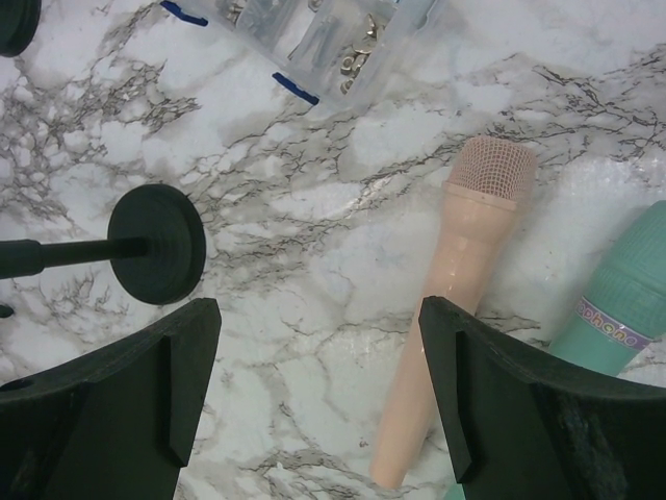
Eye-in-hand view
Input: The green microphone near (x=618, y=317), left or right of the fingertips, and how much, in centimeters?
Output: Right by 14.9 cm.
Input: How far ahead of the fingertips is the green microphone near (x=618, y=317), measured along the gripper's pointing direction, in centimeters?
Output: Roughly 2.4 cm.
